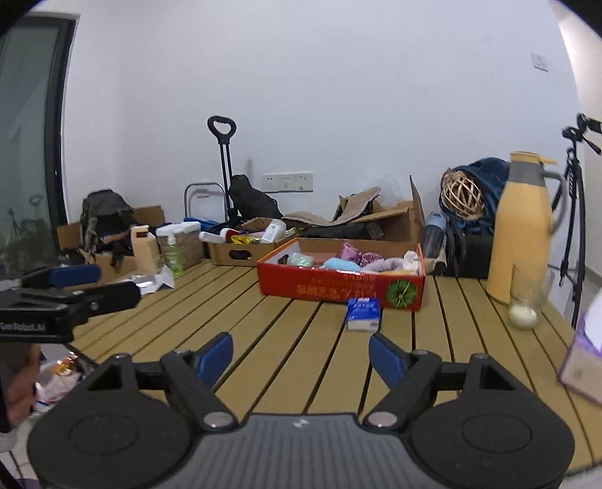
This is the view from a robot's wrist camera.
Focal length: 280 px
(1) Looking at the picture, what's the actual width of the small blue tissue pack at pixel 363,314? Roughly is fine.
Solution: To fit around the small blue tissue pack at pixel 363,314, the fingers should spread 6 centimetres.
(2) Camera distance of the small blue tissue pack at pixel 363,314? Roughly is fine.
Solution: The small blue tissue pack at pixel 363,314 lies at roughly 44 centimetres from the camera.
